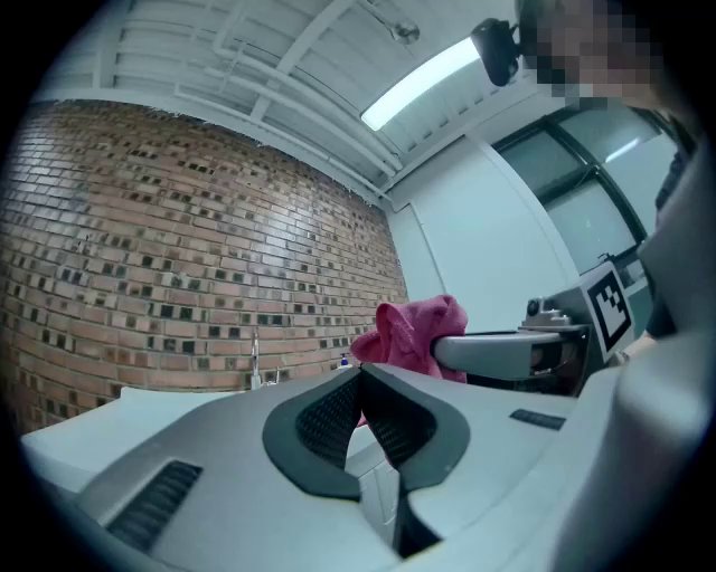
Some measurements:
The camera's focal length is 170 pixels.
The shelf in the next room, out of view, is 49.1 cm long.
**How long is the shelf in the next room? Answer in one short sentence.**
The shelf in the next room is 49.1 cm long.

**Of the cloth at (415, 332) and the spot at pixel (368, 310), which is a longer way from the camera? Reply in plain English.**
Of the cloth at (415, 332) and the spot at pixel (368, 310), the more remote from the camera is the spot at pixel (368, 310).

**How far is the cloth at (415, 332) away from the spot at pixel (460, 292) (m)? Reply in plain English.**
Taking depth into account, the cloth at (415, 332) and the spot at pixel (460, 292) are 1.43 meters apart.

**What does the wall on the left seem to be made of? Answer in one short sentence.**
The wall on the left seems to be made of brick.

**How far back from the lens is the spot at pixel (313, 366) (m)? Reply in plain English.**
The spot at pixel (313, 366) lies at roughly 0.76 meters from the camera.

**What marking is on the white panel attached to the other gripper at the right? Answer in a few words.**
A black-and-white square fiducial marker

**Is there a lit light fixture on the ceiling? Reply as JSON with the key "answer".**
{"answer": "yes"}

